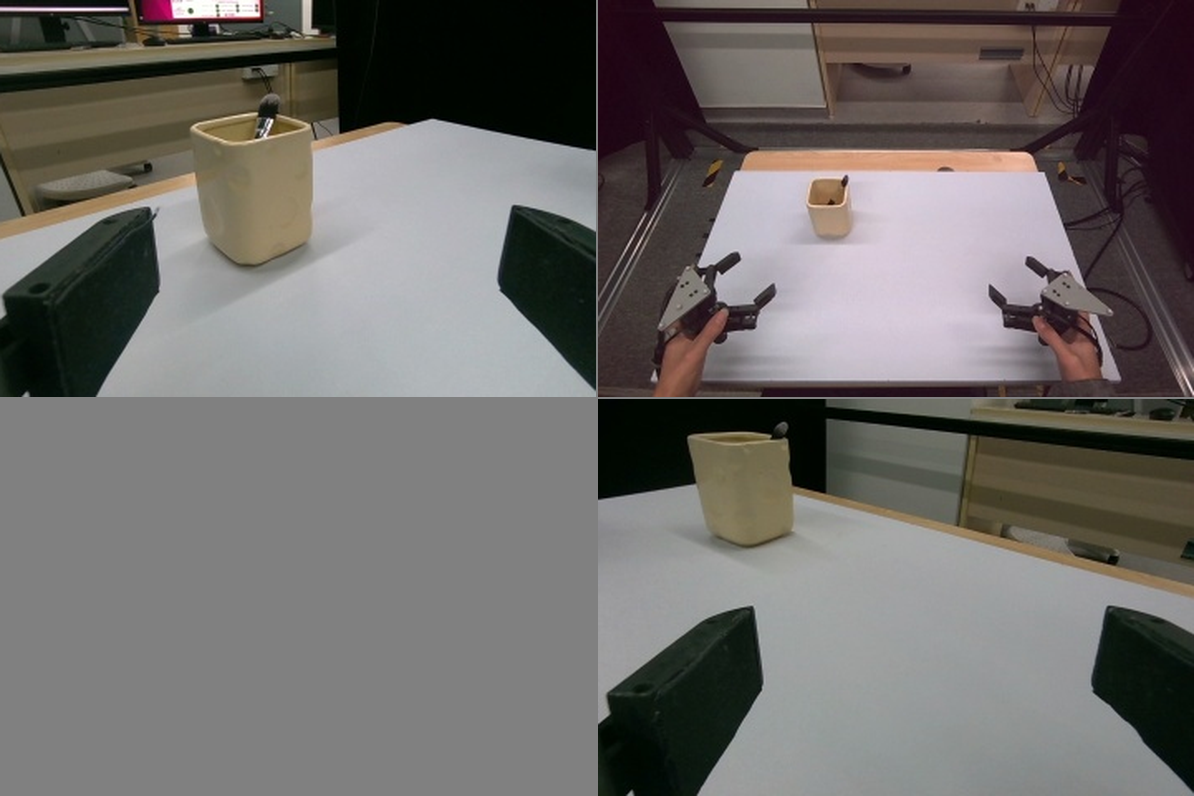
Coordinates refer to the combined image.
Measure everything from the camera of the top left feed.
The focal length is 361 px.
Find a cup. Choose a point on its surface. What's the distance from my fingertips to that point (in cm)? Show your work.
Where the fingertips would meet: pixel (319, 222), depth ≈ 11.4 cm
Cup: pixel (254, 189), depth ≈ 26.5 cm
Ahead = object depth - fingertip depth = 26.5 - 11.4 = 15.1 cm
Right of the fingertips ≈ -3.5 cm
Down from the fingertips ≈ -1.4 cm
Straight-line distance = sqrt(ahead^2 + right^2 + down^2) = sqrt(15.1^2 + (-3.5)^2 + (-1.4)^2) = 15.6 cm
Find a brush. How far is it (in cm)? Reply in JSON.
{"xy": [265, 116], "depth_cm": 32.2}
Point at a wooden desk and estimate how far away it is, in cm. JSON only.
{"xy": [128, 91], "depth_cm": 133.5}
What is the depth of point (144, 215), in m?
0.085
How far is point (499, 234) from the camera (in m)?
0.337
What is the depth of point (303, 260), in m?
0.309
